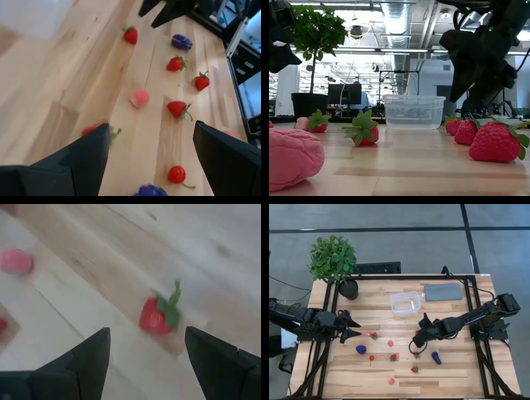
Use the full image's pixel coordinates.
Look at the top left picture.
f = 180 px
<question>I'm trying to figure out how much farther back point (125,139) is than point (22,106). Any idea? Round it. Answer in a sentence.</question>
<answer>That's about 4 cm.</answer>
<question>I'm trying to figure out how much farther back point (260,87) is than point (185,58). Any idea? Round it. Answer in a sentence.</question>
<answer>That's about 191 cm.</answer>
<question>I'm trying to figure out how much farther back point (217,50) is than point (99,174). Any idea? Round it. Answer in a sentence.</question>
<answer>That's about 53 cm.</answer>
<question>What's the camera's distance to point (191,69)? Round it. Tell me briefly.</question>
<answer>Somewhere near 46 cm.</answer>
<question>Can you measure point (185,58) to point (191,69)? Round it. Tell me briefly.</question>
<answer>Best guess: 4 cm.</answer>
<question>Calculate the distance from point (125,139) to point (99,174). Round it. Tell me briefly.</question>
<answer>Just about 18 cm.</answer>
